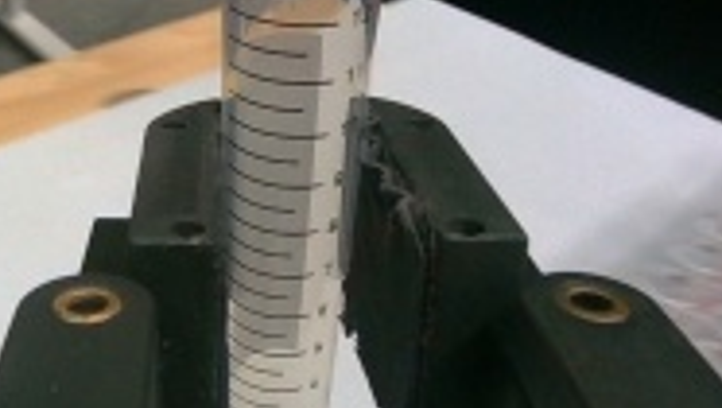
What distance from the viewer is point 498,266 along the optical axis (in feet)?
0.252

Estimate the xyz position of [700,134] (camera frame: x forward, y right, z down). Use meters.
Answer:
(0.525, 0.192, -0.042)

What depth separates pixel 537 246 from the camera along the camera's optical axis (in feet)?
1.365

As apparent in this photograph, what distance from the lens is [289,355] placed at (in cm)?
9.5

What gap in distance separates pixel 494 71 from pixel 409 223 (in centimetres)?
48.9

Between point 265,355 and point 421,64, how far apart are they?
0.471 metres

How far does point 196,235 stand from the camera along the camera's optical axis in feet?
0.249

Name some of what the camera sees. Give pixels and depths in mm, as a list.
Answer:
- red-capped tube [296, 122]: 77 mm

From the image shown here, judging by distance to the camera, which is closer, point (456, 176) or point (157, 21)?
point (456, 176)

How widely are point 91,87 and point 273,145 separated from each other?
464mm

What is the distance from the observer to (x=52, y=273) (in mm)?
347

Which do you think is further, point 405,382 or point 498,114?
point 498,114

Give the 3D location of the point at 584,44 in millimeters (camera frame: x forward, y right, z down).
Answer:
(1127, 277, -204)

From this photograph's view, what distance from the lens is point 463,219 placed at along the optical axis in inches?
3.07

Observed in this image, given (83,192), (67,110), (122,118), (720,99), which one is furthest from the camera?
(720,99)

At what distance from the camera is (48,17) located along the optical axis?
1821 mm

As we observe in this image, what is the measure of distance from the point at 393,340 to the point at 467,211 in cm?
1.5

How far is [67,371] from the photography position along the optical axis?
0.199ft
